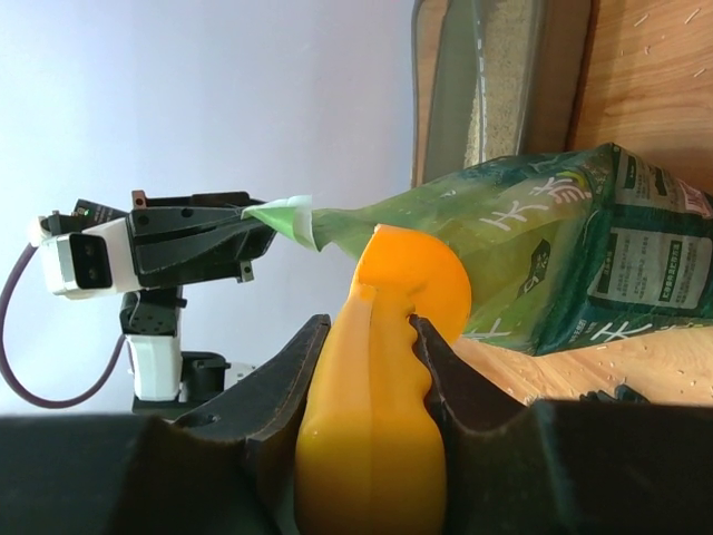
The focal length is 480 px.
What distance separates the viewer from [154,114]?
90.3 centimetres

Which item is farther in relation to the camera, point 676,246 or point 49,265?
point 49,265

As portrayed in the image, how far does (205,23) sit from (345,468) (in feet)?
3.24

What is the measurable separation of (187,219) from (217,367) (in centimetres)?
40.6

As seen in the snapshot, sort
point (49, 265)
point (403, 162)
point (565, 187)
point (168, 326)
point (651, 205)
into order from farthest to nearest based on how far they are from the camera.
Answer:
point (403, 162)
point (168, 326)
point (49, 265)
point (651, 205)
point (565, 187)

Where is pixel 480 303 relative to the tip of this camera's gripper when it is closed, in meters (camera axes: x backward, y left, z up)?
(-0.068, -0.059, 0.001)

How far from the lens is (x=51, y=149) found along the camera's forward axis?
34.67 inches

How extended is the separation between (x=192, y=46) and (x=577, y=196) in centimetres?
85.8

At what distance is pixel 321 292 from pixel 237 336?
0.20 meters

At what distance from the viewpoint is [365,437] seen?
70mm

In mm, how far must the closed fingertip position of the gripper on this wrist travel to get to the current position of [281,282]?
901

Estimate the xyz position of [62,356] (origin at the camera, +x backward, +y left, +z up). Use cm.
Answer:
(-97.7, 59.5, -17.9)

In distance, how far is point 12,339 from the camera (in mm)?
948

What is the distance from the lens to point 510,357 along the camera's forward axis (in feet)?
1.89

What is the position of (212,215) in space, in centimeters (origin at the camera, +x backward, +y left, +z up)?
(-37.2, 11.1, 4.0)

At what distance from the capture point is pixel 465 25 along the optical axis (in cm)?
62.0

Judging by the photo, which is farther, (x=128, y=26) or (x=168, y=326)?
(x=128, y=26)

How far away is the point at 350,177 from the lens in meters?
1.00

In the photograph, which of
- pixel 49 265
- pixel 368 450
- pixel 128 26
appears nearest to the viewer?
pixel 368 450

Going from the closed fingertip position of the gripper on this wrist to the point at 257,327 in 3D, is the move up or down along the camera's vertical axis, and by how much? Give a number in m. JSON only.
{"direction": "down", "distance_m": 0.113}

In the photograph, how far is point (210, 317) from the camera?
1.02 metres

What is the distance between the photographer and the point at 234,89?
92.2 cm

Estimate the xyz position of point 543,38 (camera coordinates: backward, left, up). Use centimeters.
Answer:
(-41.2, -16.4, 20.1)

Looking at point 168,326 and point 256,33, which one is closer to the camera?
point 168,326

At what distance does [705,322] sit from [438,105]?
463mm

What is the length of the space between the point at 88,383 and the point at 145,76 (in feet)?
2.06

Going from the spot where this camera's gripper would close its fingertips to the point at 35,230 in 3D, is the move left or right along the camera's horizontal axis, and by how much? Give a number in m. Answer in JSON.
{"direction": "left", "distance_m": 0.235}
